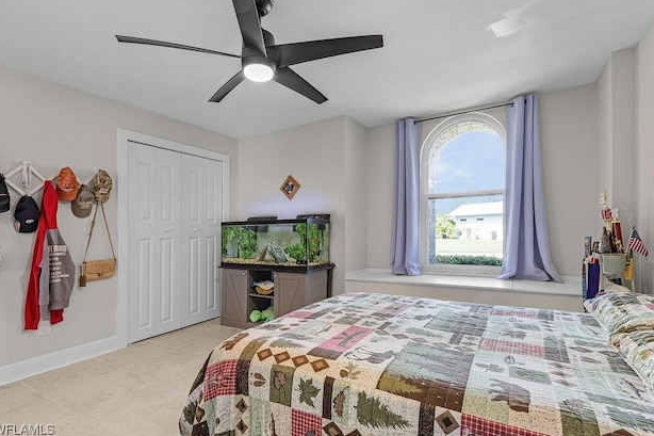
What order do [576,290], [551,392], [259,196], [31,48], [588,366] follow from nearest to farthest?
[551,392] < [588,366] < [31,48] < [576,290] < [259,196]

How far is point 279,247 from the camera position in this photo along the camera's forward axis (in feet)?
11.9

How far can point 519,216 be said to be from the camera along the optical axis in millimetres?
3277

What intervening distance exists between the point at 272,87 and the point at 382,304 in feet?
7.00

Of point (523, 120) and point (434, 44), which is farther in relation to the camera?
point (523, 120)

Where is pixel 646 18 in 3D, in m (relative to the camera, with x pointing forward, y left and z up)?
(2.07, -1.98, 1.24)

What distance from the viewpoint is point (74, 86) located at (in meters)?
2.90

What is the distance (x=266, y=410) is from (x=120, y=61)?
2643 mm

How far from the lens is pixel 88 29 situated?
208cm

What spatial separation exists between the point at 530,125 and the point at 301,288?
2.78 m

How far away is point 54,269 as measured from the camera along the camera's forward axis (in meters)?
2.66

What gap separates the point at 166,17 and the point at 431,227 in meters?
3.26

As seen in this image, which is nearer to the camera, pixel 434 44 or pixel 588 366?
pixel 588 366

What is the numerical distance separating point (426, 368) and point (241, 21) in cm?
169

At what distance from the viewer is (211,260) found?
4.23 m

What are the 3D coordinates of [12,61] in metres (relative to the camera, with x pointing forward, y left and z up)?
(2.45, 2.39, 1.19)

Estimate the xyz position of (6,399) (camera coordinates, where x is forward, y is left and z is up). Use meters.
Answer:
(2.23, 2.19, -1.24)

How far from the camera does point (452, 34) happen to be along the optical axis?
87.2 inches

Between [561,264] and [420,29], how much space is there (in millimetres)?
2603

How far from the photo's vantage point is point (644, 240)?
2.20 m

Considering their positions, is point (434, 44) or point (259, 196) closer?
point (434, 44)

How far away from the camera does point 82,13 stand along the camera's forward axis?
1.93 meters

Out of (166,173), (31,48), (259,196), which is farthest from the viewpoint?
(259,196)
